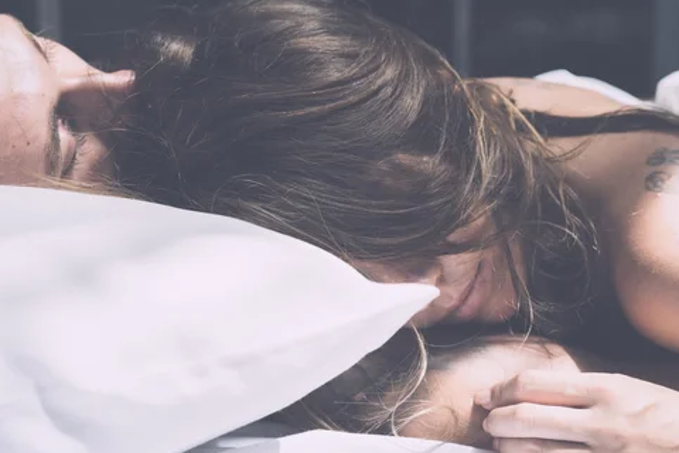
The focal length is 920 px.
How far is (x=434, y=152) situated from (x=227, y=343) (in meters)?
0.38

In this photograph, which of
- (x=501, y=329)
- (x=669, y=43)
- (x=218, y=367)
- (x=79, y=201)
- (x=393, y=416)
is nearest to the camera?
(x=218, y=367)

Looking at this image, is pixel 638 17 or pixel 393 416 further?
pixel 638 17

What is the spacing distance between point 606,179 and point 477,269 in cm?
19

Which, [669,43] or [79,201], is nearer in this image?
[79,201]

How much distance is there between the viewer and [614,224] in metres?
0.92

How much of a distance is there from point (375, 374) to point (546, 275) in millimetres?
268

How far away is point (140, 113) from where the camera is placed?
3.15 ft

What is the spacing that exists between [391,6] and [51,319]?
8.08 ft

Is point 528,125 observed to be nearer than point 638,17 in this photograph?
Yes

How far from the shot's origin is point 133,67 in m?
1.03

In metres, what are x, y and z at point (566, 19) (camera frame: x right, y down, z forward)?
(0.76, -0.69, 3.06)

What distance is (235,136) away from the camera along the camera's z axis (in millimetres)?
864

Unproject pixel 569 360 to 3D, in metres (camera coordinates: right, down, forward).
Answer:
(0.23, 0.13, 0.91)

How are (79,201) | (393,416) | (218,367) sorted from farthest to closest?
(393,416)
(79,201)
(218,367)

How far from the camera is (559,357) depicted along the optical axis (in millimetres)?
913

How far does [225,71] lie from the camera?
0.92 meters

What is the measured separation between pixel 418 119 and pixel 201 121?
0.21 meters

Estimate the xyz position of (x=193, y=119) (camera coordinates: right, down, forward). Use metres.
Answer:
(-0.14, -0.10, 0.90)

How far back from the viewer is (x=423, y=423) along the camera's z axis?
827 mm

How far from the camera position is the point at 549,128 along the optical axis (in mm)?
1120

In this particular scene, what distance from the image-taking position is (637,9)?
9.89 feet

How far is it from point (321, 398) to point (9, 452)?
0.36m
